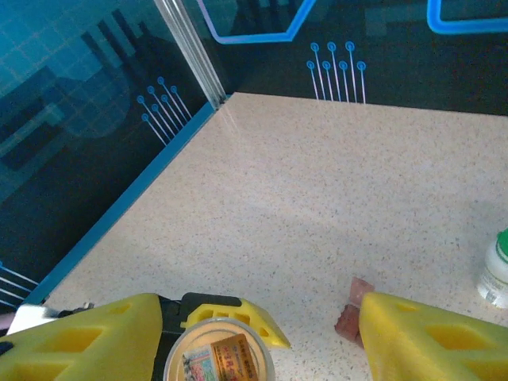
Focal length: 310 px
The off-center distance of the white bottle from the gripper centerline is 24.7 centimetres to the right.
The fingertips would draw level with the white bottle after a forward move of 18.0 centimetres.
